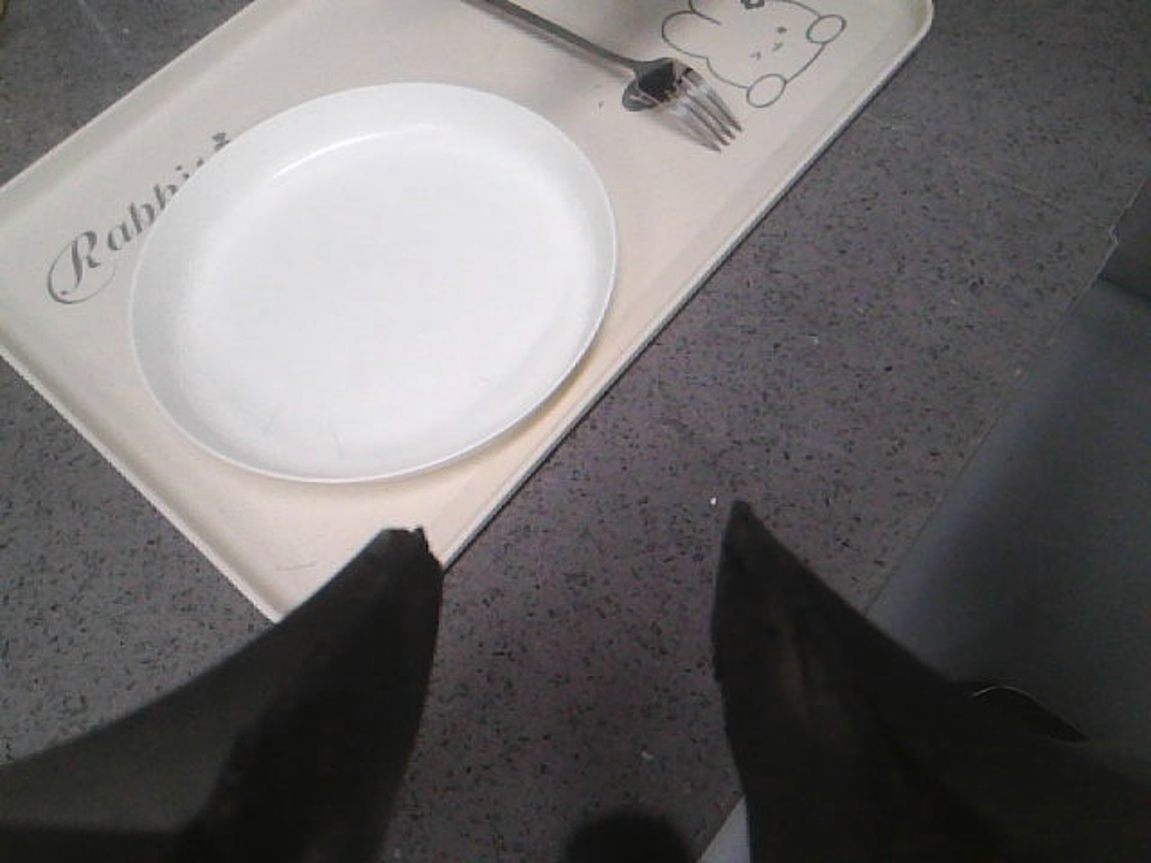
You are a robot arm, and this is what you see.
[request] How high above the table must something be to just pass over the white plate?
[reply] 1.9 cm
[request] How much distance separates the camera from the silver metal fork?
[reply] 39.0 cm
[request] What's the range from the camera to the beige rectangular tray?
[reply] 38.8 cm
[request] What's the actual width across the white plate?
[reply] 18.2 cm
